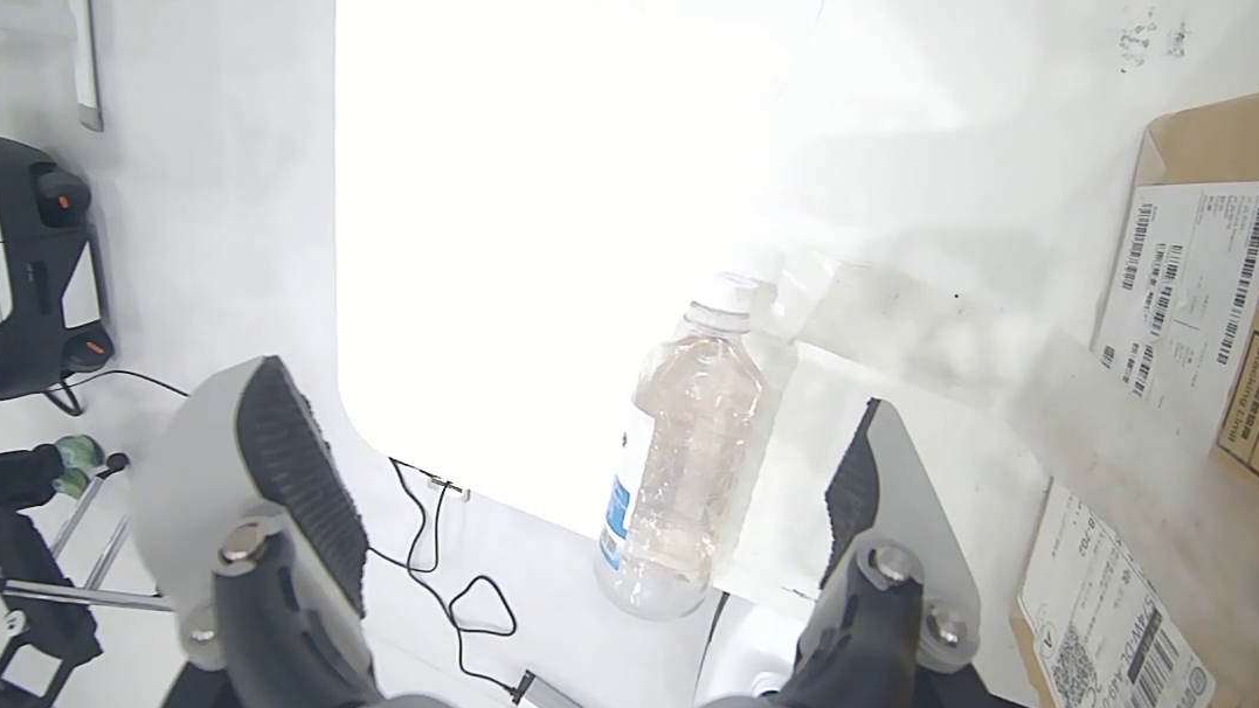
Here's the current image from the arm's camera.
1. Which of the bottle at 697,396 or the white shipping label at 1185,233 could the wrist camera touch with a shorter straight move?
the white shipping label
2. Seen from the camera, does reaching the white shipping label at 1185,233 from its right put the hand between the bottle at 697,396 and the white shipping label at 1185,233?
no
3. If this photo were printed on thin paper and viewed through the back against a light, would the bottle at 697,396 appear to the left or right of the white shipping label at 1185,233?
right
